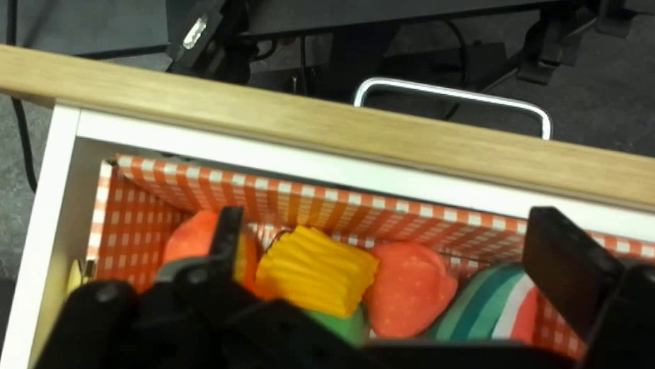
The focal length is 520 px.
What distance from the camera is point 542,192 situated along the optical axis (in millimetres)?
232

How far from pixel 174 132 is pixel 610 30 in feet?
0.771

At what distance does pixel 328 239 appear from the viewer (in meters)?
0.287

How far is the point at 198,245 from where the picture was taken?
276 mm

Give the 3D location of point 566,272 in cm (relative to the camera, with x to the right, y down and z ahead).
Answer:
(6.2, 2.3, 14.3)

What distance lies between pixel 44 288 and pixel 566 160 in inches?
9.29

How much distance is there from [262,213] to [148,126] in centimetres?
8.1

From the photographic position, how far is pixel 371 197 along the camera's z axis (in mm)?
234

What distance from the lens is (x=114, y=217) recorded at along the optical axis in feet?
0.789

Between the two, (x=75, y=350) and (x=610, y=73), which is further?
(x=610, y=73)

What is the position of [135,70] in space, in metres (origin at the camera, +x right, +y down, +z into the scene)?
(-0.081, -0.048, 0.212)

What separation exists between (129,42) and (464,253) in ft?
0.751

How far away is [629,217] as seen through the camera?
0.778ft

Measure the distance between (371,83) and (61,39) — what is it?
18.5 cm

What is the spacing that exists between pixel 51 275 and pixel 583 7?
13.30 inches

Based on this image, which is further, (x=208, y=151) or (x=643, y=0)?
(x=643, y=0)

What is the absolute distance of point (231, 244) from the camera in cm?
13.1

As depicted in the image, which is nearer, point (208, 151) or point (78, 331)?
point (78, 331)

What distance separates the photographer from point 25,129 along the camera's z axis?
1.082 ft

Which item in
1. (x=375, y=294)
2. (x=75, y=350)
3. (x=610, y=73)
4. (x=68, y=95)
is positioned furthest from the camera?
(x=610, y=73)

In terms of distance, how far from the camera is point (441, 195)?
239 mm

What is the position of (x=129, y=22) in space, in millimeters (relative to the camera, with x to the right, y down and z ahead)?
(-118, -97, 296)

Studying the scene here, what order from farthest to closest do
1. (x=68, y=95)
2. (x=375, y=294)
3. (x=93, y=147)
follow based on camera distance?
(x=375, y=294), (x=93, y=147), (x=68, y=95)
